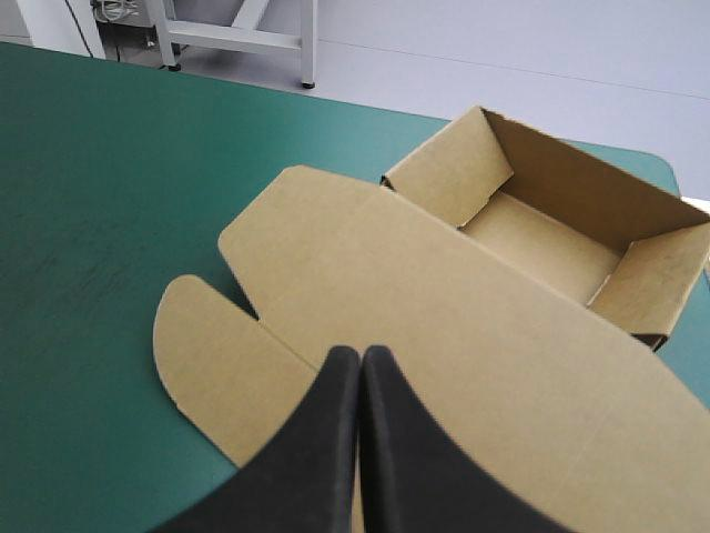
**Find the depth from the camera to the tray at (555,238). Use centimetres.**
64.4 centimetres

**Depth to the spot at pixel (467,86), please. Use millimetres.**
1957 millimetres

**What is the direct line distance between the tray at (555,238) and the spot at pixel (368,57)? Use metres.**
1.585 metres

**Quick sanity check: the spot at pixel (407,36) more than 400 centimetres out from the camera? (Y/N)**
N

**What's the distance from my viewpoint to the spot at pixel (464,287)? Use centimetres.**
40.8 centimetres

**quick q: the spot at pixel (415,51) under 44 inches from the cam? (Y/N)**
N

